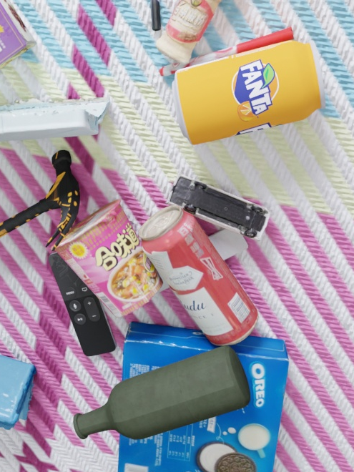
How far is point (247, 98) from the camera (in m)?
0.627
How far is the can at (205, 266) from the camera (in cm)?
73.9
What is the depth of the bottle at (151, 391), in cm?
75.7
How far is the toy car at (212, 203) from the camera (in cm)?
73.6
